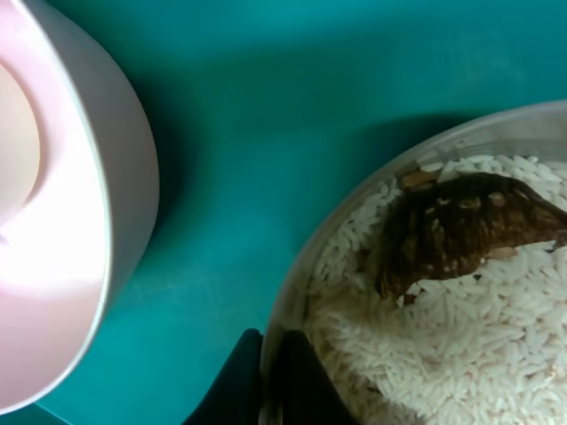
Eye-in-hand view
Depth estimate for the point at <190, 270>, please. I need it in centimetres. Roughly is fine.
13
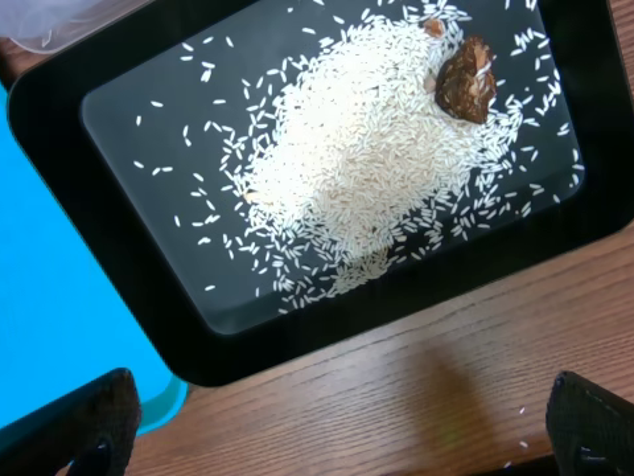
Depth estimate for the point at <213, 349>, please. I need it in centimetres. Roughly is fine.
27
